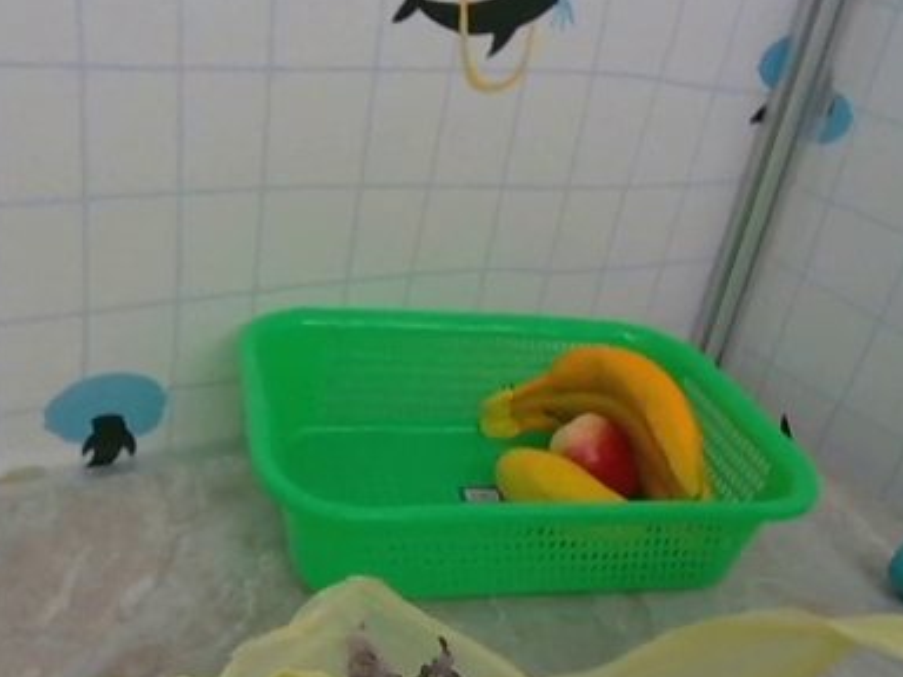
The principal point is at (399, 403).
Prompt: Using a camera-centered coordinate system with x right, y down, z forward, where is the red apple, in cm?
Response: (14.2, 2.7, 69.8)

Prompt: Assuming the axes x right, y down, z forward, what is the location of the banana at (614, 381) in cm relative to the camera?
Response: (16.4, -1.7, 70.1)

